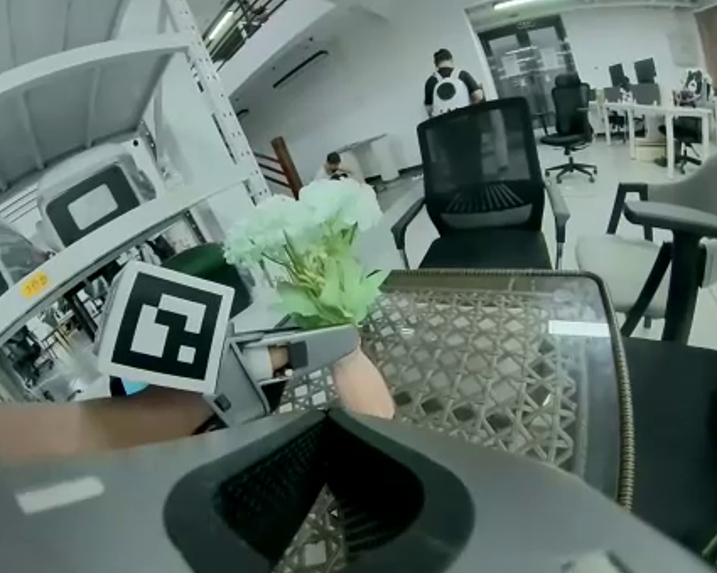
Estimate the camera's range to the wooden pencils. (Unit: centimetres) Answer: not in view
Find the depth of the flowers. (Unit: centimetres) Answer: about 20.0 cm
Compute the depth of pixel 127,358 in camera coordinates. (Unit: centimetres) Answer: about 9.5 cm
